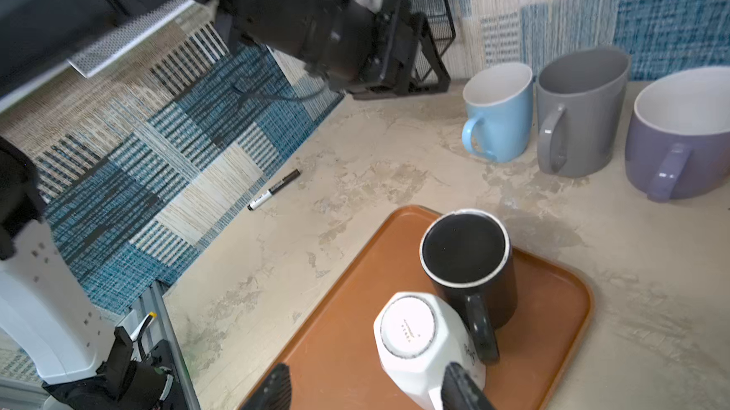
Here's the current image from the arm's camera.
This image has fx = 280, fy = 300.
How far in front of the tool tip does the smooth brown tray located at x=343, y=407 sit along the tool axis, ignoring sideways offset?
a. 0.04m
b. 0.13m
c. 0.07m
d. 0.25m
Answer:
b
What's the distance between the gripper's fingertips and the glossy white faceted mug located at x=421, y=347?
a. 0.37m
b. 0.13m
c. 0.26m
d. 0.18m
Answer:
b
Relative to the claw's center line in the wrist camera, how far up or down is the smooth brown tray located at x=343, y=407?
a. 0.23m down
b. 0.23m up
Answer:
a
I need to center on the smooth brown tray located at x=343, y=407. Shift left or right?
a. left
b. right
Answer:
a
